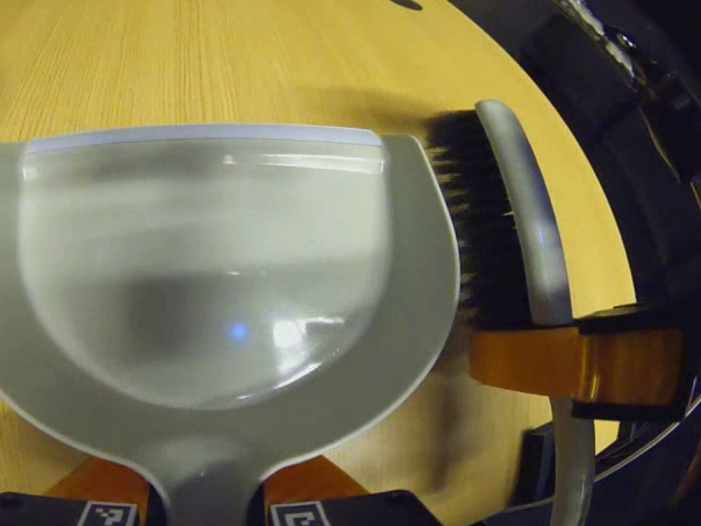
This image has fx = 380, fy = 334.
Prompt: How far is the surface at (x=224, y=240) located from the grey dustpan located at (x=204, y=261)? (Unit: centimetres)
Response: 1.2 centimetres

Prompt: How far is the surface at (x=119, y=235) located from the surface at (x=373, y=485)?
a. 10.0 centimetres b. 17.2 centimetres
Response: b

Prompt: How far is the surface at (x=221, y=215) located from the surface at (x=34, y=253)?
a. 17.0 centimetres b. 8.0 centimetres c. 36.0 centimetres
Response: b

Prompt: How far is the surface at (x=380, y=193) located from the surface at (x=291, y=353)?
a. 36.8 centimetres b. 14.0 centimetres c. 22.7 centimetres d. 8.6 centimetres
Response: d

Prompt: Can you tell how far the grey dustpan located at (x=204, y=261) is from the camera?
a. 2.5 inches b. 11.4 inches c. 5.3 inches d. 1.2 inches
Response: c

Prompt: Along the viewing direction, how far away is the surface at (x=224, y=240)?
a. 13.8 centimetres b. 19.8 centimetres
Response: a

